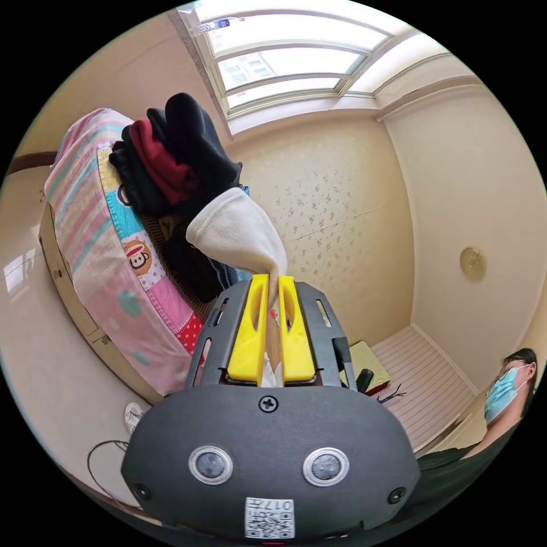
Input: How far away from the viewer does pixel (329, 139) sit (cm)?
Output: 176
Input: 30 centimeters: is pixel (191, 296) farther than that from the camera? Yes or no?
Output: yes
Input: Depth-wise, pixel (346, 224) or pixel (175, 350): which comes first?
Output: pixel (175, 350)
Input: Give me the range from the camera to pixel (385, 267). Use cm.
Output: 259
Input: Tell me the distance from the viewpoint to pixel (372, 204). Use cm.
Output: 216
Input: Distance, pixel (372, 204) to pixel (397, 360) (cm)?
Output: 324
